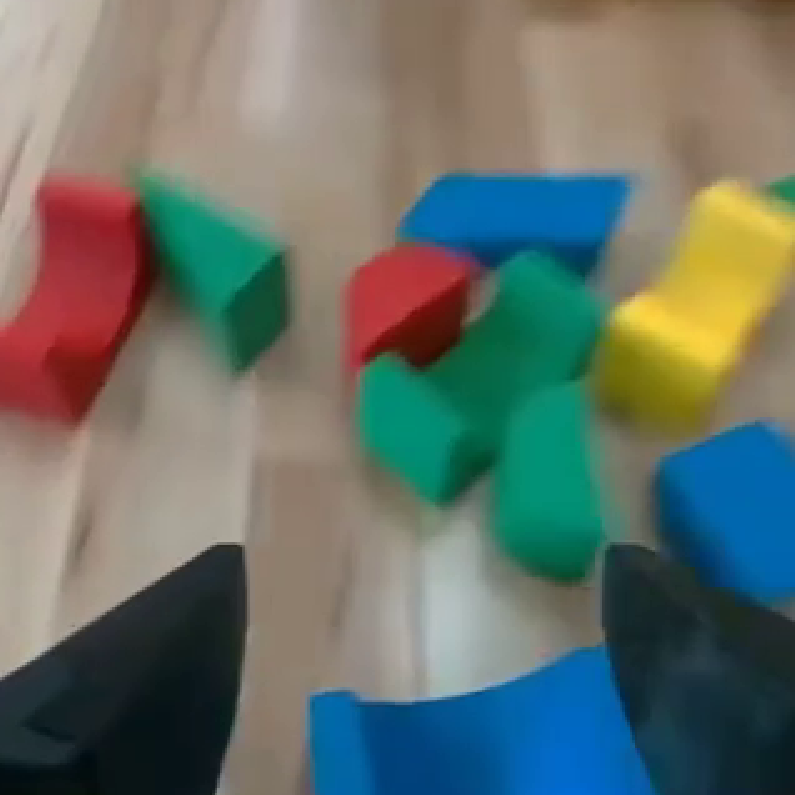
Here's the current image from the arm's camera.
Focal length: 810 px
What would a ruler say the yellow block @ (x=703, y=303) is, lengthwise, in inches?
2.7
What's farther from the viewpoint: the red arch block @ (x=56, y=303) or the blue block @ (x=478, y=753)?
red arch block
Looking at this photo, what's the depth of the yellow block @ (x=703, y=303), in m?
0.216
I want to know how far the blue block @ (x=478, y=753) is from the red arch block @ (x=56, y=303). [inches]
6.3
